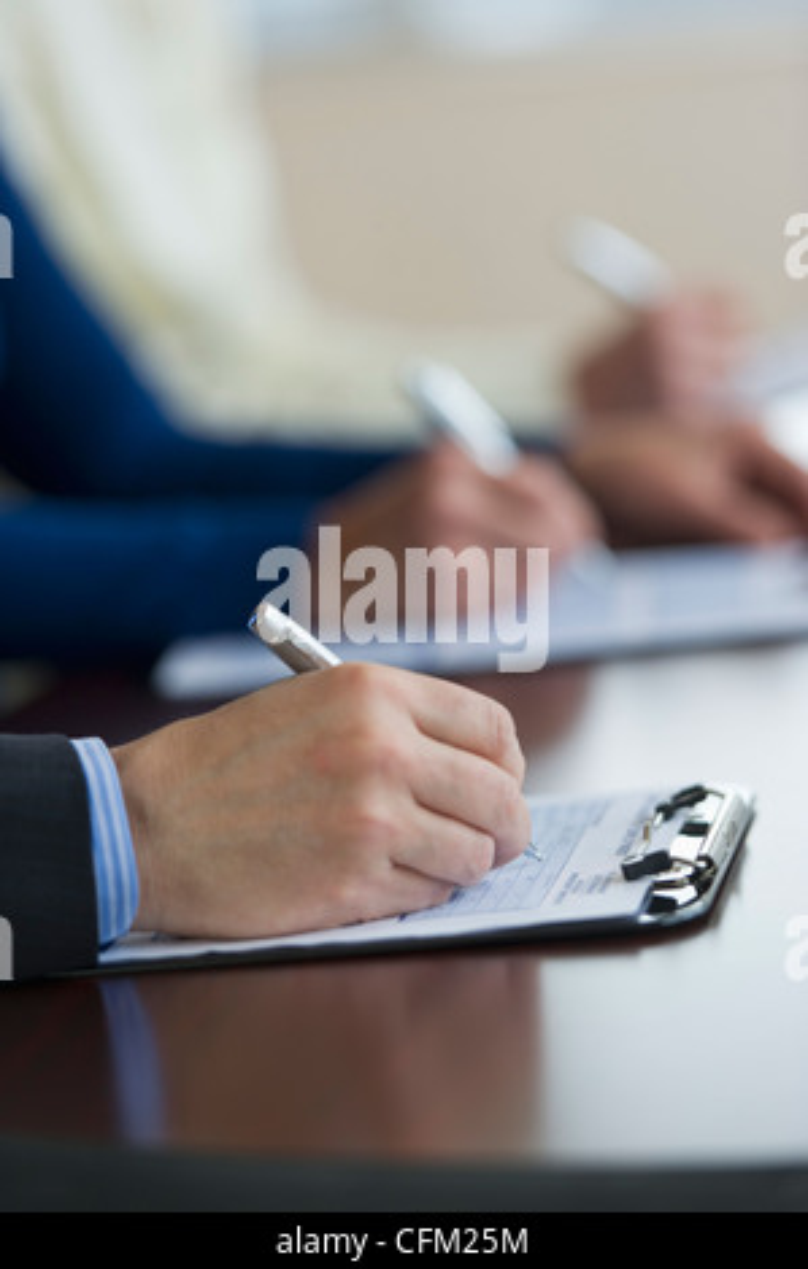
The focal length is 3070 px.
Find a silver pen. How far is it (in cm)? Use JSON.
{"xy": [487, 446], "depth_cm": 156.3}
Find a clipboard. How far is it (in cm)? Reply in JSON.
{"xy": [536, 892], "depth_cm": 86.4}
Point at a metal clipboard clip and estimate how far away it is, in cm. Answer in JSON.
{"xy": [690, 846], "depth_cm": 87.8}
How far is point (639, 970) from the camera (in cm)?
80.1
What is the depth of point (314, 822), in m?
0.855
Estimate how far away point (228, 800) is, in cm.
86.7
